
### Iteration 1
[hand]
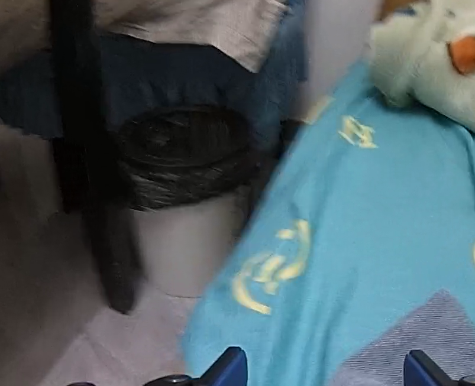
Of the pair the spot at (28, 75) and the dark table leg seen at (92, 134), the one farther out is the spot at (28, 75).
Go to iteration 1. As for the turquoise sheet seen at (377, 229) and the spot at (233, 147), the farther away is the spot at (233, 147).

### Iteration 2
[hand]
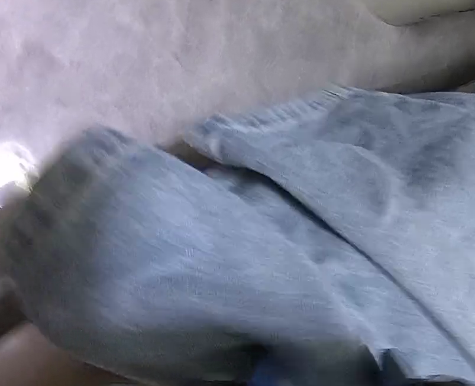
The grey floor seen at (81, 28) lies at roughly 46.7 cm from the camera.
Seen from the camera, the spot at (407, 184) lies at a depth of 21.8 cm.
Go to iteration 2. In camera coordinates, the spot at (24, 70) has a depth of 43.1 cm.
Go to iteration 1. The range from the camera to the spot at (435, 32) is 41.2 cm.

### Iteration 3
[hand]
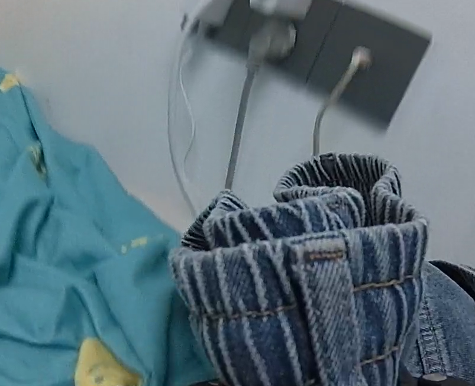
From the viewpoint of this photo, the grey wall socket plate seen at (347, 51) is 33.5 cm away.
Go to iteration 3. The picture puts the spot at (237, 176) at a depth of 41.6 cm.
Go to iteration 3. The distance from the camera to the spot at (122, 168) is 51.3 cm.
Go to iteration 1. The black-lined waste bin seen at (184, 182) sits 60.6 cm from the camera.
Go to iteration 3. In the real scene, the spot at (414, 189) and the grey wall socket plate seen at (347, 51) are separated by 12.3 cm, point to point.
